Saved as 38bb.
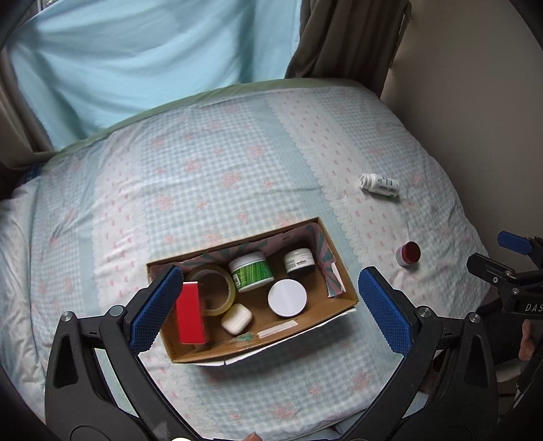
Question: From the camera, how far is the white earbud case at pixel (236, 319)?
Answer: About 33.9 cm

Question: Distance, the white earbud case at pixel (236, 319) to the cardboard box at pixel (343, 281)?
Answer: About 20.1 cm

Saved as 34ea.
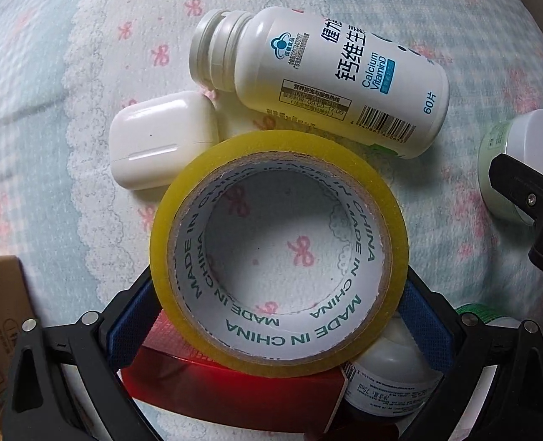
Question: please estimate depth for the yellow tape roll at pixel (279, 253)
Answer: About 12.2 cm

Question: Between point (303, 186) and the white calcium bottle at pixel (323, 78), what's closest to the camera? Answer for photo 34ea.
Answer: The white calcium bottle at pixel (323, 78)

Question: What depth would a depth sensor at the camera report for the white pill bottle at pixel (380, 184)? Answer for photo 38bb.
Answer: About 47.4 cm

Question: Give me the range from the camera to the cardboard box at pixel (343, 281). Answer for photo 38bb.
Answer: About 32.0 cm

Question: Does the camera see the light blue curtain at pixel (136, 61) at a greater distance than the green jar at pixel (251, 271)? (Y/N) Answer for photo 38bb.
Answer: Y

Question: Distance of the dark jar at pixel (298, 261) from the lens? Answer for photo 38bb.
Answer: About 36.5 cm

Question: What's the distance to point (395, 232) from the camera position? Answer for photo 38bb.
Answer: About 46.3 cm

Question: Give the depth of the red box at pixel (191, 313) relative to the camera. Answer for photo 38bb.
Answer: About 28.1 cm

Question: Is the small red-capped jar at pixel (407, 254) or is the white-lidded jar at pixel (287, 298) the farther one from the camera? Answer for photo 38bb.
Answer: The small red-capped jar

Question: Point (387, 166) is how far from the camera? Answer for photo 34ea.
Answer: About 11.6 cm

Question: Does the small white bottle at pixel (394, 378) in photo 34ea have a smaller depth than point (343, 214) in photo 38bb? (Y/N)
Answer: Y

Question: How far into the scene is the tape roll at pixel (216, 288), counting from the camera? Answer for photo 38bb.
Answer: About 37.6 cm

